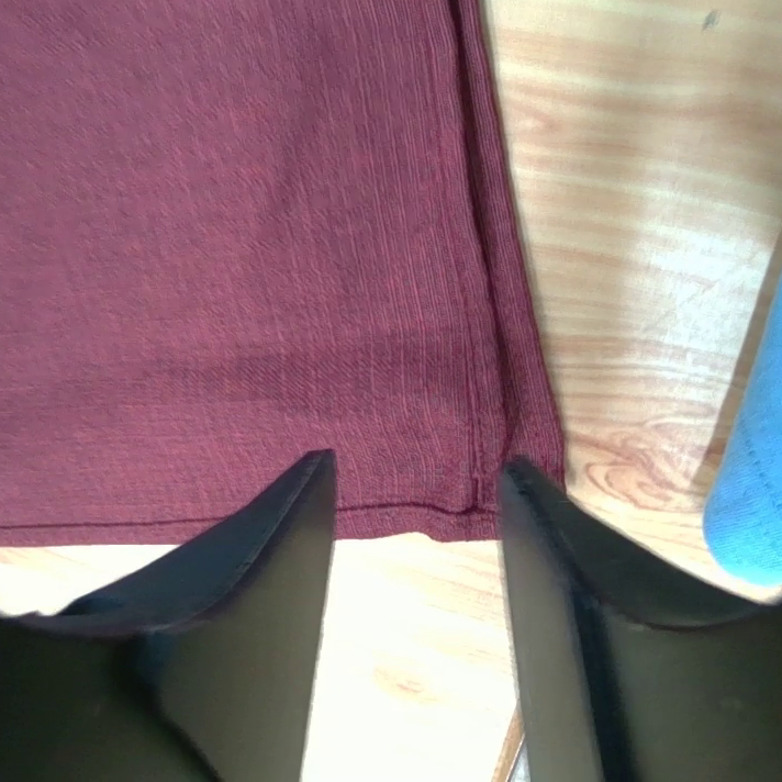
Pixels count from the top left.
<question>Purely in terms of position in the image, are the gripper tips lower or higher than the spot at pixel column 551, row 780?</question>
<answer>higher</answer>
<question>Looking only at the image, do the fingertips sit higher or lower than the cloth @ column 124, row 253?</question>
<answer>lower</answer>
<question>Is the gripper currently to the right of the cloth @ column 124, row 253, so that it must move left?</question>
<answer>yes</answer>
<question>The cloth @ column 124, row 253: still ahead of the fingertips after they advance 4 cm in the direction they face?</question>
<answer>yes</answer>
